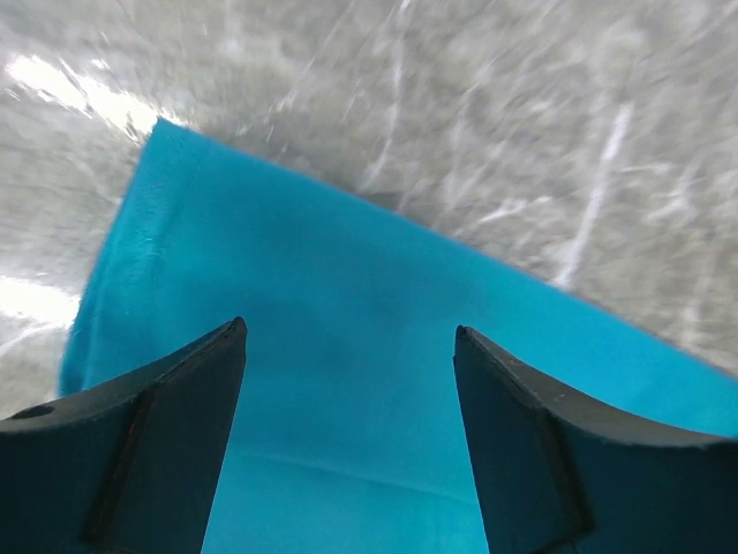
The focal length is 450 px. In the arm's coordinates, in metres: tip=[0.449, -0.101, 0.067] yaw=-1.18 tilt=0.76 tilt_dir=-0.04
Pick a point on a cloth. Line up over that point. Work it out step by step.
Cloth: at (347, 458)
Where the gripper would land: (311, 298)
Gap right in the picture ≈ 0.017 m
Gap up in the picture ≈ -0.082 m
Picture right, in the arm's axes = (cos(yaw), sin(yaw)) = (cos(-1.18), sin(-1.18)) = (0.381, -0.925)
Picture up, in the arm's axes = (-sin(yaw), cos(yaw)) = (0.925, 0.381)
Move = gap right × picture right + gap up × picture up = 0.017 × (0.381, -0.925) + (-0.082) × (0.925, 0.381) = (-0.069, -0.047) m
Goal = tip + move = (0.449, -0.101) + (-0.069, -0.047) = (0.380, -0.148) m
Length of the move = √((-0.069)² + (-0.047)²) = 0.083 m
Lined up to begin with (within 0.02 m)? 0.083 ≥ 0.02, so no
